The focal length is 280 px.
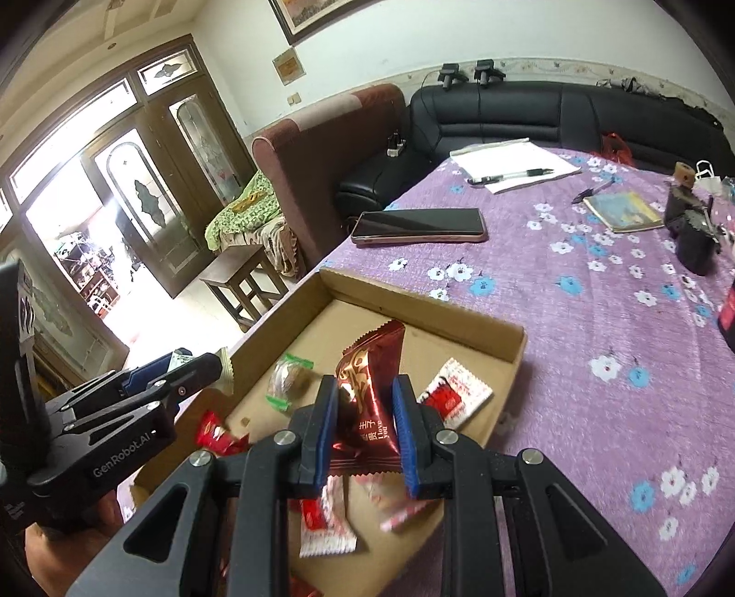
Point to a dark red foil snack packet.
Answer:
(370, 391)

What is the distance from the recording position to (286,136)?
39.43 inches

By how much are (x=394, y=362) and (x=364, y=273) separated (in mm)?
195

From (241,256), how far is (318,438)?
133.2cm

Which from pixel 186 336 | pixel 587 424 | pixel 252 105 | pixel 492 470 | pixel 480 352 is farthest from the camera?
pixel 252 105

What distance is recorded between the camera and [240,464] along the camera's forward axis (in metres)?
0.07

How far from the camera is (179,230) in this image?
2423 mm

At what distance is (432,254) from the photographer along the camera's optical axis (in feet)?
0.97

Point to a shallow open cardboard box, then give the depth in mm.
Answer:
(426, 302), 206 mm

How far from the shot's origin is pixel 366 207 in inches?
47.87

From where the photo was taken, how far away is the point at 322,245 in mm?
1385

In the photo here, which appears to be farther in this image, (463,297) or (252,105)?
(252,105)

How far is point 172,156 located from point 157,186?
34.7 centimetres

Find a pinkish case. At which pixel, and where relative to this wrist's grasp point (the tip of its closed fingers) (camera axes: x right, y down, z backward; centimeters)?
(418, 225), offset (6.2, -13.6, -19.6)

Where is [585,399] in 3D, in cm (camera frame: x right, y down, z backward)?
(15.2, 6.3, -14.4)

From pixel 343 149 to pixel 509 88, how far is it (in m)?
0.89

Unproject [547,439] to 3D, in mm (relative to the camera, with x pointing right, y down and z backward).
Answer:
(117, 84, -140)

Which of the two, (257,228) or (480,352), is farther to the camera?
(257,228)

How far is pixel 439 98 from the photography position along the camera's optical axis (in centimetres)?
111.2

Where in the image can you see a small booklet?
(624,211)

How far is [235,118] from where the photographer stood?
2.39m

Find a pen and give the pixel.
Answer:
[510, 176]

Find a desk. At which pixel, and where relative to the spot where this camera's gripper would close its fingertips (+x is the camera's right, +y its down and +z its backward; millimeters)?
(573,348), offset (159, -6, -44)
